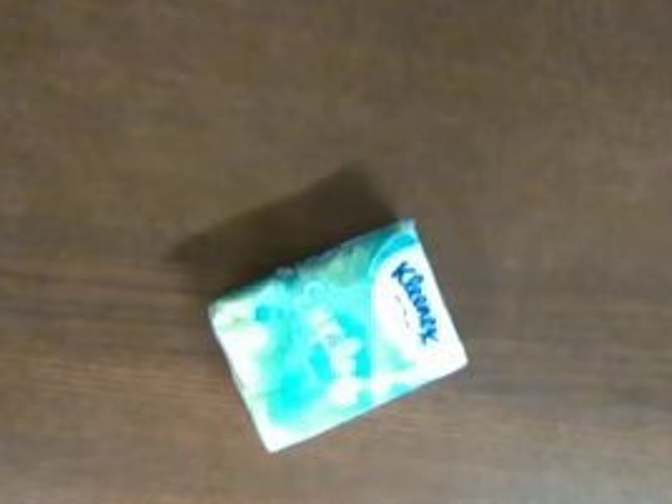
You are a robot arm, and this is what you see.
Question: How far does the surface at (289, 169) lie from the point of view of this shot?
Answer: 292 mm

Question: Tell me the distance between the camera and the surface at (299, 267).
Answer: 269 mm

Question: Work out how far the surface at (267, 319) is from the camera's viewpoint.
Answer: 264 mm

